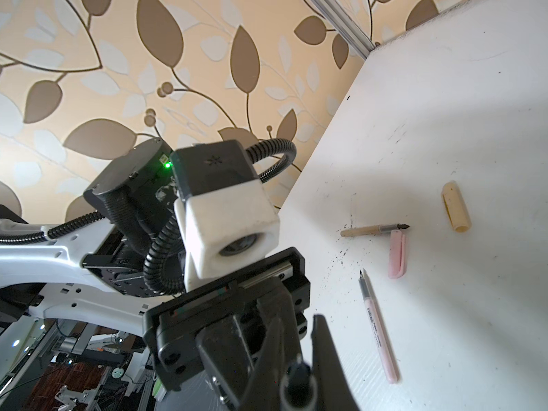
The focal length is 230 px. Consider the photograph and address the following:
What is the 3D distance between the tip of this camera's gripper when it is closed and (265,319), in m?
0.040

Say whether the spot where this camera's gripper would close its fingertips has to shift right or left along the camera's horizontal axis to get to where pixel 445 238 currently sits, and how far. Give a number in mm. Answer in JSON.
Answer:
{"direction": "right", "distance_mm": 180}

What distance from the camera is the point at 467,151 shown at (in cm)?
25.5

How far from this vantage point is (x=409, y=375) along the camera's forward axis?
214 mm

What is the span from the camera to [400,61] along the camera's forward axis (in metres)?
0.478

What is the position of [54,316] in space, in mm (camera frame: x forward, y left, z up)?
(354, 300, -142)

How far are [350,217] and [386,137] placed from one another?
15.4 centimetres

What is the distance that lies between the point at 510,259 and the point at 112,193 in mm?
314

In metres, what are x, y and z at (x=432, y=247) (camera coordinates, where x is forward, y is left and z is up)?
(0.245, -0.180, -0.044)

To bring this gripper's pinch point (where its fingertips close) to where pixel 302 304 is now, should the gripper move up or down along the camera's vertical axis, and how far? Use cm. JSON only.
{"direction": "down", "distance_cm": 2.4}

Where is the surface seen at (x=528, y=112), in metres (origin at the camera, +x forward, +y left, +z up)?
(0.214, -0.268, 0.092)

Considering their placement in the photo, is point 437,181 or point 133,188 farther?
point 437,181

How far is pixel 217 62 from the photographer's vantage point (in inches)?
24.65

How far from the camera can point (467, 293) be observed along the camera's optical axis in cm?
19.8

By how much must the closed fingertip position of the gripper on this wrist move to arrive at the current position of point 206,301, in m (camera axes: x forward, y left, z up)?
(0.047, 0.047, -0.005)

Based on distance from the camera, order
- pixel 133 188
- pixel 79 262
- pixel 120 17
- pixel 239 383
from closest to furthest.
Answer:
pixel 239 383
pixel 133 188
pixel 79 262
pixel 120 17

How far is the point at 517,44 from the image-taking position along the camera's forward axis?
255mm

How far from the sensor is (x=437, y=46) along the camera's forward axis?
1.274 ft

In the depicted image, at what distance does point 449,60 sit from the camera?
1.135ft

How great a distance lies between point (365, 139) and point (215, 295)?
425 mm

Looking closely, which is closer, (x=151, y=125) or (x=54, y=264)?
(x=54, y=264)

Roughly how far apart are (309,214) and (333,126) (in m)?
0.262

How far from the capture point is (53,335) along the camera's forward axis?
79.3cm

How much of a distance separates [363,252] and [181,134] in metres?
0.561

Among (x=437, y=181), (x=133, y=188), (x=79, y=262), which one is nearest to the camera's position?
(x=133, y=188)

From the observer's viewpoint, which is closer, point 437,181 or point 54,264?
point 54,264

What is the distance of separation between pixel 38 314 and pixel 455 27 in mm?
766
